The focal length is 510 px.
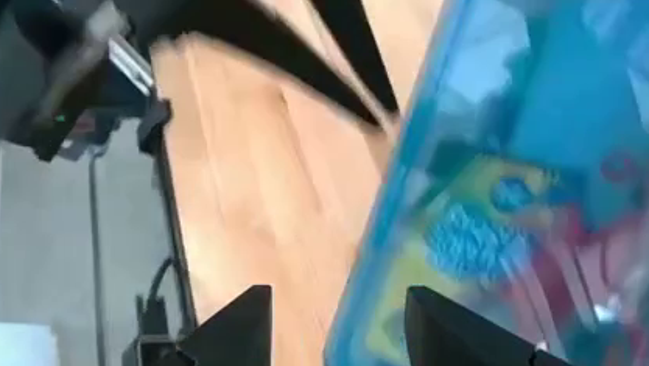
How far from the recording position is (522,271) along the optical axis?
199 millimetres

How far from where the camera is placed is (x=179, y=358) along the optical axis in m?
0.069

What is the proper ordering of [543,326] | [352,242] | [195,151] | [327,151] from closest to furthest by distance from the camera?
[543,326], [352,242], [327,151], [195,151]

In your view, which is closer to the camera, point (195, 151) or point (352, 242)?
point (352, 242)

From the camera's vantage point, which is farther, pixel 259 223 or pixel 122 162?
pixel 122 162

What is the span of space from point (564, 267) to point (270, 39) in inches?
5.42

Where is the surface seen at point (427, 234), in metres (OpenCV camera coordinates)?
(0.044, 0.022, 0.221)

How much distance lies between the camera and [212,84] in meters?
0.457

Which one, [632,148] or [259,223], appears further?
[259,223]

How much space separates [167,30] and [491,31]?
0.561ft

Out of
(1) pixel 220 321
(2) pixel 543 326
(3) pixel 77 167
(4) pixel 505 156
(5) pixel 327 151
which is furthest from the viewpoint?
(3) pixel 77 167

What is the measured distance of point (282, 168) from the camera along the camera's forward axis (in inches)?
14.19

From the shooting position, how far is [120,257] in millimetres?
2163

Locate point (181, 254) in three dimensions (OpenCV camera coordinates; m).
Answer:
(-0.122, 0.061, 0.424)

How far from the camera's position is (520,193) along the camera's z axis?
20.9cm

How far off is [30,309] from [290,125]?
3008mm

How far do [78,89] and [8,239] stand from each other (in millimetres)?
3805

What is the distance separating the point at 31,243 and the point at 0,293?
0.524 metres

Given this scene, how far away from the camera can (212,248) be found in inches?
15.55

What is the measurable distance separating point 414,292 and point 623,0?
7.37 inches

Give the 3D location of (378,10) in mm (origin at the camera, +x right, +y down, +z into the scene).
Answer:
(34, -110, 336)

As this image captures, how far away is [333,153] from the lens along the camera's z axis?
0.330m

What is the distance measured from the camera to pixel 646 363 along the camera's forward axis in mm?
183
